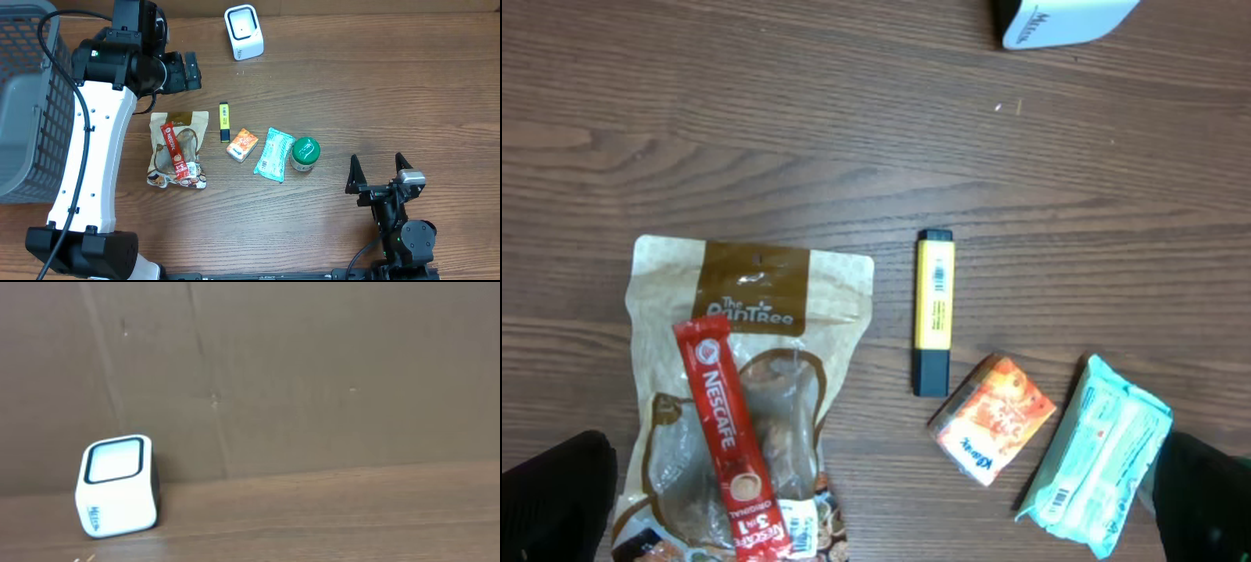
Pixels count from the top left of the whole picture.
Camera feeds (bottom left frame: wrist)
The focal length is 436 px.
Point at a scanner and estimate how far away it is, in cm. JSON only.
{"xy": [118, 486], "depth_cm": 51.5}
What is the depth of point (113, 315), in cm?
56.8
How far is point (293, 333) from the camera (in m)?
0.56
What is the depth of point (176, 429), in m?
0.63
